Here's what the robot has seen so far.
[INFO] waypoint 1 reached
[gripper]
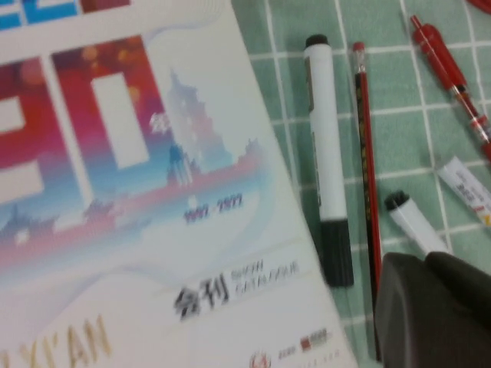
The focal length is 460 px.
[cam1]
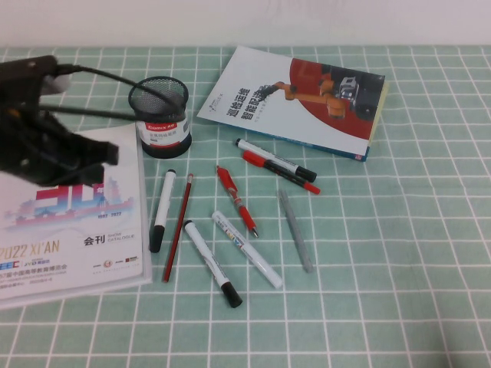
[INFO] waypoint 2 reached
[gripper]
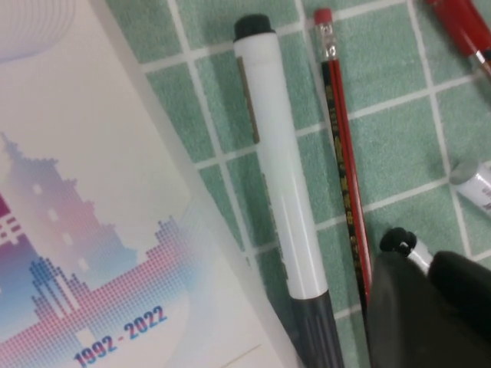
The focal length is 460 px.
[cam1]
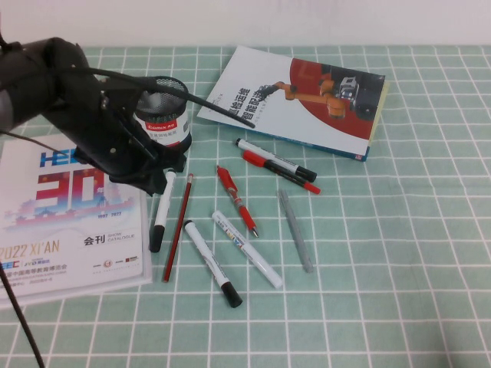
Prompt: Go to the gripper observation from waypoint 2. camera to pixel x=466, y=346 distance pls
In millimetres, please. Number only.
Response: 70

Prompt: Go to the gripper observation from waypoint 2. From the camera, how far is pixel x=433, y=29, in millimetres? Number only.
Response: 186

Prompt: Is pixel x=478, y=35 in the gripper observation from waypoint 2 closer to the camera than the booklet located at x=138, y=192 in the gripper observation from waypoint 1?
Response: Yes.

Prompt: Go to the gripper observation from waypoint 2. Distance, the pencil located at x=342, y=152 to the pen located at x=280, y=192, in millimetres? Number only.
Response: 30

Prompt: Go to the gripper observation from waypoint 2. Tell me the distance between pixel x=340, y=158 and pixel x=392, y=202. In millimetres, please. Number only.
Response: 30

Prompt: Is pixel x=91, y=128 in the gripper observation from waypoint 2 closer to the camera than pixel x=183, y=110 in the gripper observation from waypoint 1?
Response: Yes.

